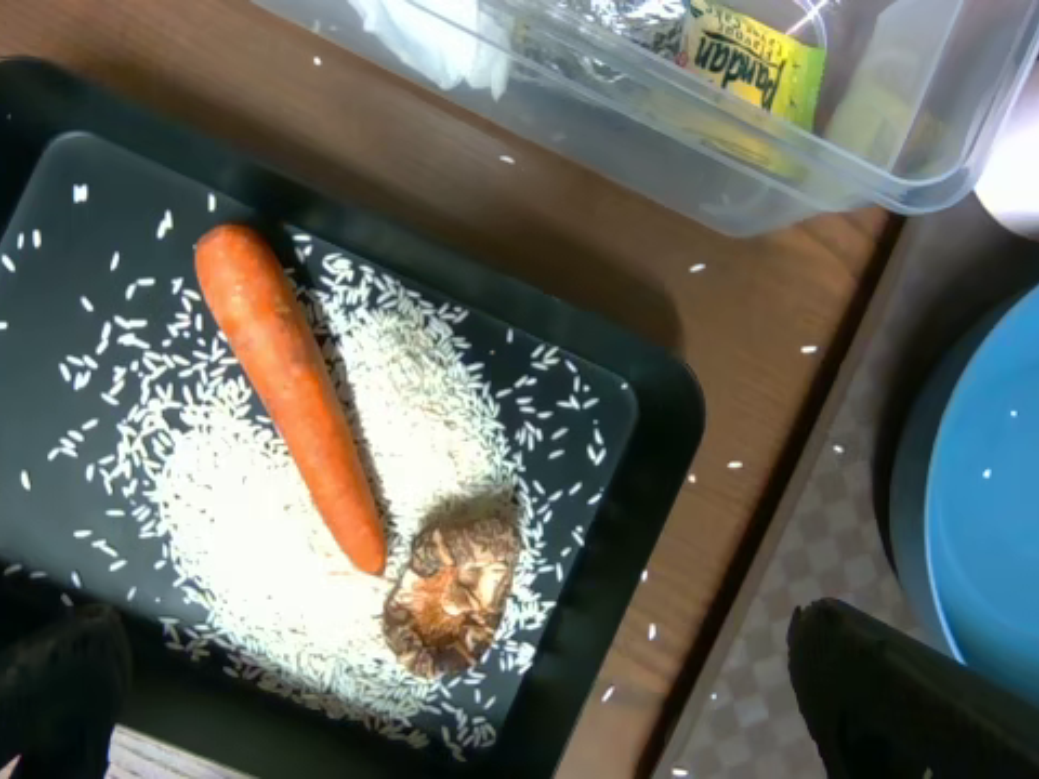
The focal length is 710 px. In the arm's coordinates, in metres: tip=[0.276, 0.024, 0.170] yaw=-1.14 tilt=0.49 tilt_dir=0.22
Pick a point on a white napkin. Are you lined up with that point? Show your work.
White napkin: at (421, 44)
Where the gripper would land: (407, 487)
Error right in the image ≈ 0.001 m
Error up in the image ≈ 0.157 m
Image right, in the arm's axes = (cos(yaw), sin(yaw)) = (cos(-1.14), sin(-1.14)) = (0.418, -0.909)
Image up, in the arm's axes = (-sin(yaw), cos(yaw)) = (0.909, 0.418)
Move = error right × image right + error up × image up = 0.001 × (0.418, -0.909) + 0.157 × (0.909, 0.418) = (0.143, 0.065) m
Target = tip + move = (0.276, 0.024) + (0.143, 0.065) = (0.419, 0.089) m
Distance to move = √(0.143² + 0.065²) = 0.157 m
Lined up (within 0.02 m)? 0.157 ≥ 0.02, so no
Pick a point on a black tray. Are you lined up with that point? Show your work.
Black tray: at (31, 128)
Where the gripper would land: (407, 487)
Error right in the image ≈ -0.138 m
Error up in the image ≈ 0.130 m
Image right, in the arm's axes = (cos(yaw), sin(yaw)) = (cos(-1.14), sin(-1.14)) = (0.418, -0.909)
Image up, in the arm's axes = (-sin(yaw), cos(yaw)) = (0.909, 0.418)
Move = error right × image right + error up × image up = -0.138 × (0.418, -0.909) + 0.130 × (0.909, 0.418) = (0.060, 0.180) m
Target = tip + move = (0.276, 0.024) + (0.060, 0.180) = (0.336, 0.204) m
Distance to move = √(0.060² + 0.180²) = 0.190 m
Lined up (within 0.02 m)? 0.190 ≥ 0.02, so no
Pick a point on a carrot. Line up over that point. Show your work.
Carrot: at (247, 291)
Where the gripper would land: (407, 487)
Error right in the image ≈ -0.057 m
Error up in the image ≈ 0.070 m
Image right, in the arm's axes = (cos(yaw), sin(yaw)) = (cos(-1.14), sin(-1.14)) = (0.418, -0.909)
Image up, in the arm's axes = (-sin(yaw), cos(yaw)) = (0.909, 0.418)
Move = error right × image right + error up × image up = -0.057 × (0.418, -0.909) + 0.070 × (0.909, 0.418) = (0.040, 0.081) m
Target = tip + move = (0.276, 0.024) + (0.040, 0.081) = (0.316, 0.105) m
Distance to move = √(0.040² + 0.081²) = 0.090 m
Lined up already (within 0.02 m)? 0.090 ≥ 0.02, so no
